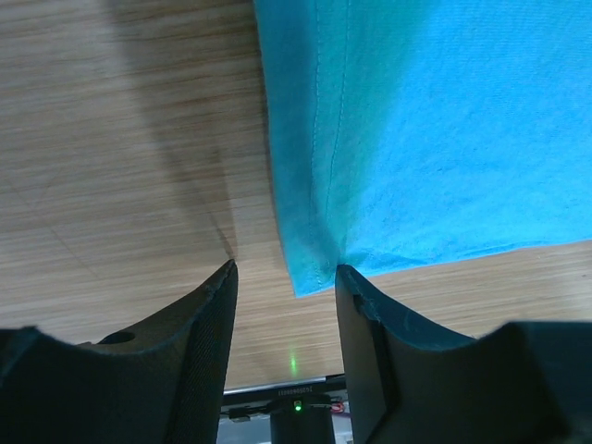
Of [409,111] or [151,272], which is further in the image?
[151,272]

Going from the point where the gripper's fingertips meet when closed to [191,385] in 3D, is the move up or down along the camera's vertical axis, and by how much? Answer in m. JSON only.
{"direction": "down", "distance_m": 0.017}

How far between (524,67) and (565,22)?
0.011 meters

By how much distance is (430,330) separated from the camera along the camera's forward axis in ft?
0.256

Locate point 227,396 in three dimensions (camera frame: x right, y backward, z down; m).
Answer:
(-0.067, -0.345, 0.165)

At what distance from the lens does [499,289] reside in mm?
213

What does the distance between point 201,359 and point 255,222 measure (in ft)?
0.182

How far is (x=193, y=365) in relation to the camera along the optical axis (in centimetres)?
8.1

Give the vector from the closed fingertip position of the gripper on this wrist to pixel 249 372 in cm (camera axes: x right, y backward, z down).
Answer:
(-3.5, -14.5, 10.2)

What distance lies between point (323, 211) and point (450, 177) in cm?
4.4

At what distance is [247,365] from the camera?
0.914ft

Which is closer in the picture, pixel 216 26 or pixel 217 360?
pixel 216 26

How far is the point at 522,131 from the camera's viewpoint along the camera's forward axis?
0.107 meters

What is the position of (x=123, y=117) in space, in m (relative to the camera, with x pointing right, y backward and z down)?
(-0.043, -0.090, -0.026)

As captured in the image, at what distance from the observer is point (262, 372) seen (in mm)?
299

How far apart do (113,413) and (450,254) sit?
146 mm

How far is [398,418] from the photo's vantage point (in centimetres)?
6.8

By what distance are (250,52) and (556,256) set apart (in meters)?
0.185

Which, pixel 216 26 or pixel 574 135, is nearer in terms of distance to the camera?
pixel 216 26

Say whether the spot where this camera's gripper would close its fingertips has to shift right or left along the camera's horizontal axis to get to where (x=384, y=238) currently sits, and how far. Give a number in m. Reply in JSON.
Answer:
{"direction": "right", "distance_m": 0.038}

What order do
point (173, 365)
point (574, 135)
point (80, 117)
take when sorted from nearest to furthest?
point (173, 365), point (80, 117), point (574, 135)

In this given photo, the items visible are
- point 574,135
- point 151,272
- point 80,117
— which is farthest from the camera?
point 151,272

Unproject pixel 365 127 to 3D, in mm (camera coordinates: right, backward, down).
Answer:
(19, -99, -26)

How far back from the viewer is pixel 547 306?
0.809 ft

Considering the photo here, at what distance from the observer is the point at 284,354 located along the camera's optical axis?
0.878ft

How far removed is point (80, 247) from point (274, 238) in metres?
0.071

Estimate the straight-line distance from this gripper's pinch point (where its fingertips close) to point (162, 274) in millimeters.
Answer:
54
